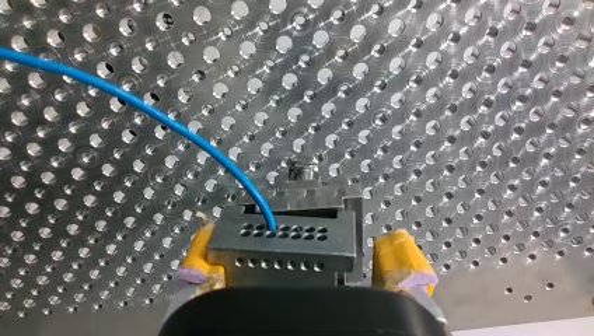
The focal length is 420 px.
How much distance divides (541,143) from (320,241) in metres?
0.192

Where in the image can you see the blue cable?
(177, 128)

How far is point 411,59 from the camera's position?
227 mm

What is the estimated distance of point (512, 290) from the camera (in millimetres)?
306

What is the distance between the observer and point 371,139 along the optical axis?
24.9cm

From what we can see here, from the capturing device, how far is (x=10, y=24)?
0.718ft

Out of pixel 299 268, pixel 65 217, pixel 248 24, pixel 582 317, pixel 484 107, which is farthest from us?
pixel 582 317

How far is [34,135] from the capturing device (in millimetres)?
249

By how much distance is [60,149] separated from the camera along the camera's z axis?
0.831 ft

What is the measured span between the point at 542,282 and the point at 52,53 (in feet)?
1.127

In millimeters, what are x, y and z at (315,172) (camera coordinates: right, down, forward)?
(11, -4, 258)

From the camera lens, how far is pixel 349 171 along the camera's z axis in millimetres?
259

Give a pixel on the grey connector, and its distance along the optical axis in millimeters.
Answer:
(287, 241), 120 millimeters

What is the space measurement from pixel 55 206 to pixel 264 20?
0.179 metres

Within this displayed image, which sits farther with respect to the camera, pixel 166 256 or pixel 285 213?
pixel 166 256

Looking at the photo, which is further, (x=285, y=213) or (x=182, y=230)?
(x=182, y=230)

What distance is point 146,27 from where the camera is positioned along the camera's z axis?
0.219 meters

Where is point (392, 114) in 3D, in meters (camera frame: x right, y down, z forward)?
(0.054, -0.038, 0.242)

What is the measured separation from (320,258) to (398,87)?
0.147m
